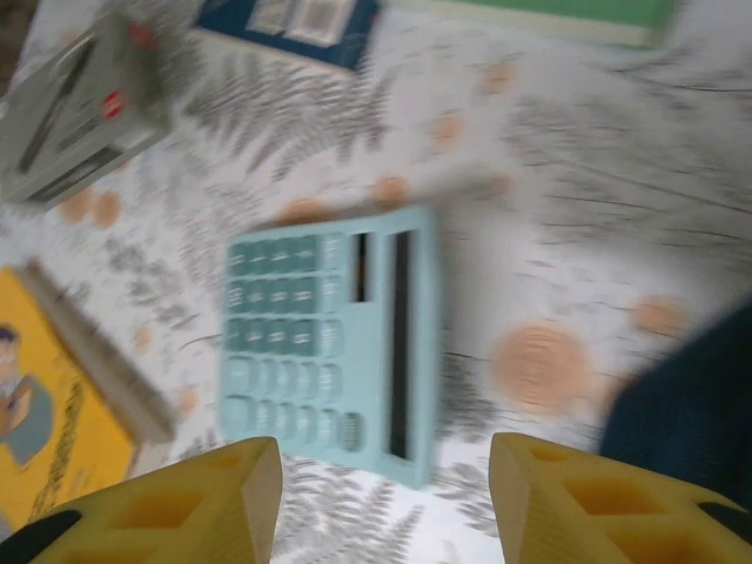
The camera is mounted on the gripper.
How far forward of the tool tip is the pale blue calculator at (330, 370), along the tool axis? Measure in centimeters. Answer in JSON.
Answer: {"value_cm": 11.4}
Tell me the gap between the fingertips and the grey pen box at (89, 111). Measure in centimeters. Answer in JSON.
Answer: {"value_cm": 32.2}
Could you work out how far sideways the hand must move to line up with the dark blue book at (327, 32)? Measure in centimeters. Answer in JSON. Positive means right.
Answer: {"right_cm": -2.9}
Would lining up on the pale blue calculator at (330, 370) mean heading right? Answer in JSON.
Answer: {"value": false}
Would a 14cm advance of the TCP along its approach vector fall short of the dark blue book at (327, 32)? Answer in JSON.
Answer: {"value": true}
